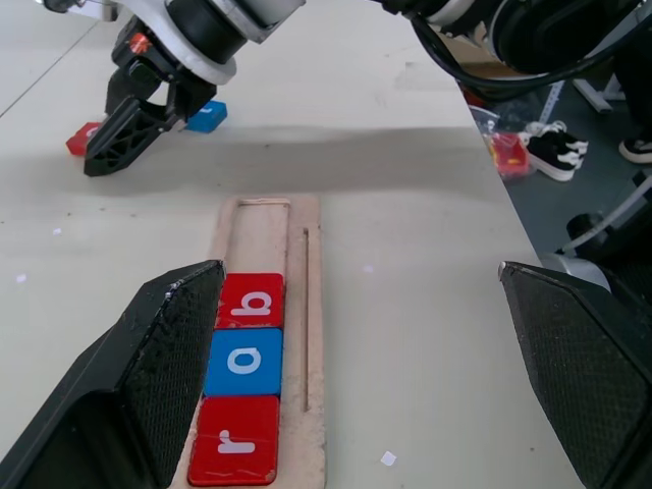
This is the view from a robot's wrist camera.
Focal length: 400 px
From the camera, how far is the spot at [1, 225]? About 22.9 cm.
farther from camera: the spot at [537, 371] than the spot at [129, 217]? No.
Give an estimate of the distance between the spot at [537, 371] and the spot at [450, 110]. About 29.2 cm.
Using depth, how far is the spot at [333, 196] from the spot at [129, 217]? About 12.3 cm.
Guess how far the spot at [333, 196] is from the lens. About 25.4 cm.
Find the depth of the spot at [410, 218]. About 24.3 cm.
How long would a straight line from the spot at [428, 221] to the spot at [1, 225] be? About 24.9 cm.
